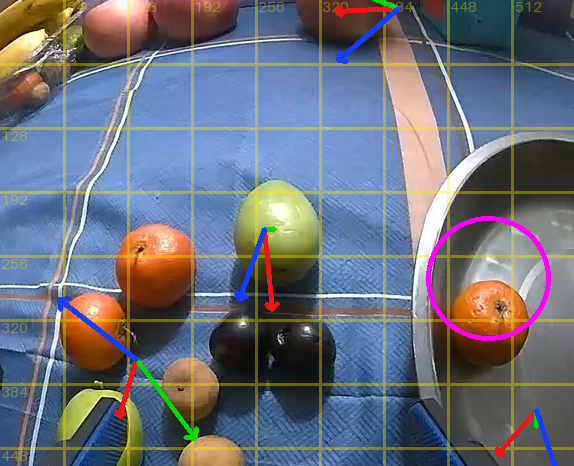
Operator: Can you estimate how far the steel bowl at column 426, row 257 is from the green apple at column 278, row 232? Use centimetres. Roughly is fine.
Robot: 6 cm.
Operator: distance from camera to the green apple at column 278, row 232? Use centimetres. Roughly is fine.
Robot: 15 cm.
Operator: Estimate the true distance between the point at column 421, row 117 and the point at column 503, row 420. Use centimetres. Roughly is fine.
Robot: 18 cm.
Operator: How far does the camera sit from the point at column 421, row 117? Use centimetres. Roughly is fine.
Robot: 22 cm.
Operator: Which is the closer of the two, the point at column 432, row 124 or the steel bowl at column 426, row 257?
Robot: The steel bowl at column 426, row 257.
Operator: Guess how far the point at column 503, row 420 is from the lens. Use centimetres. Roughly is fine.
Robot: 13 cm.
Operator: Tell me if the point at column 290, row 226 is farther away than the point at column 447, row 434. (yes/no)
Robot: Yes.
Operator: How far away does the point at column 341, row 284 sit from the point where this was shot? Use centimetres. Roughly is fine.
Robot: 17 cm.
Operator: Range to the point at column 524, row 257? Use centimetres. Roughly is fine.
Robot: 17 cm.
